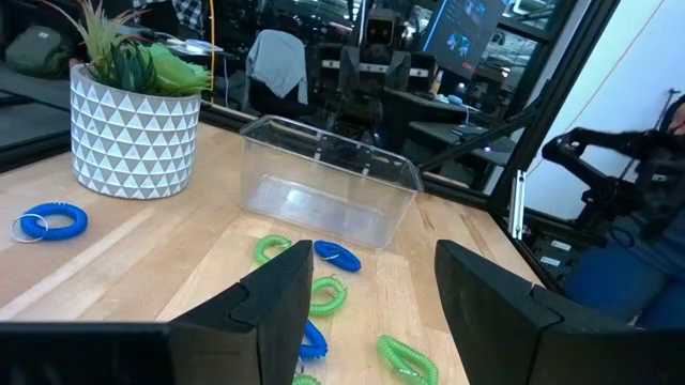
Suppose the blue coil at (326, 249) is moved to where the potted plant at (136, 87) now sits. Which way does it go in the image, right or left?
left

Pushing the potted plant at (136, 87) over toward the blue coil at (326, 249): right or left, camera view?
right

